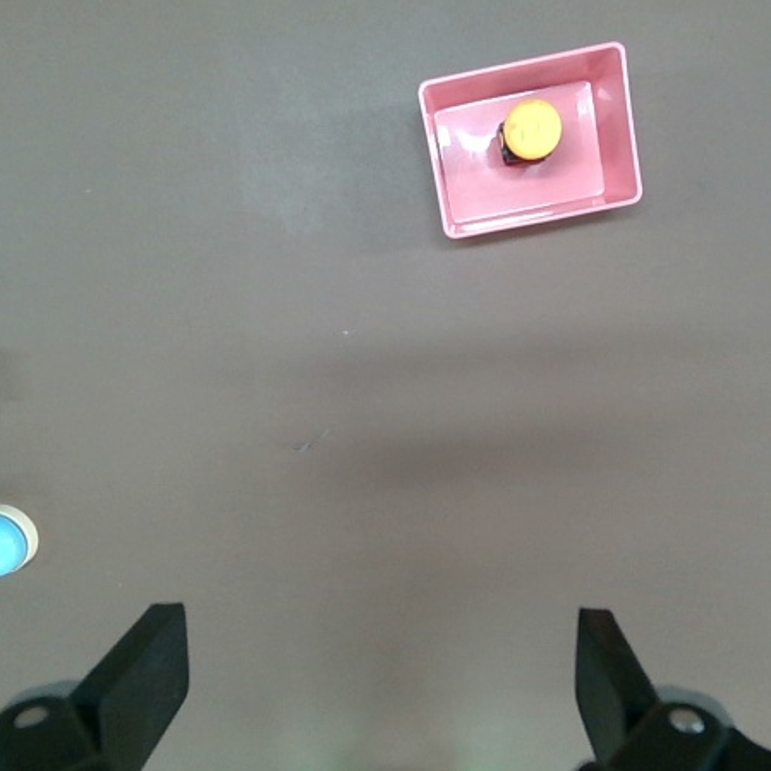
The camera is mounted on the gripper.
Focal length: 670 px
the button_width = 4 cm.
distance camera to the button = 45 cm.
